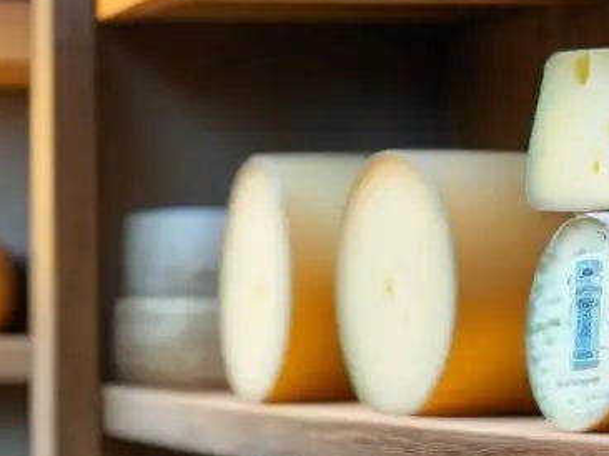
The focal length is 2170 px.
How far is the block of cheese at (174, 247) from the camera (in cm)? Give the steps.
Endpoints: (122, 250), (221, 250)
Physical size ≈ 11.2 cm
Apparent size = 221 - 122 = 99 px
Depth = focal length · physical size / apparent size = 2170 · 11.2 / 99 = 245.5 cm
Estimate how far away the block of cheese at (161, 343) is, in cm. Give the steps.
Endpoints: (111, 343), (220, 343)
Physical size ≈ 12.4 cm
Apparent size = 220 - 111 = 109 px
Depth = focal length · physical size / apparent size = 2170 · 12.4 / 109 = 246.9 cm
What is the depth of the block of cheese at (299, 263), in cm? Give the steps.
Endpoints: (296, 154), (280, 402)
Physical size ≈ 25.7 cm
Apparent size = √((296 - 280)² + (402 - 154)²) = 249 px
Depth = focal length · physical size / apparent size = 2170 · 25.7 / 249 = 224.0 cm
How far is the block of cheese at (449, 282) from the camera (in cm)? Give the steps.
Endpoints: (449, 151), (449, 415)
Physical size ≈ 24.1 cm
Apparent size = 415 - 151 = 264 px
Depth = focal length · physical size / apparent size = 2170 · 24.1 / 264 = 198.1 cm
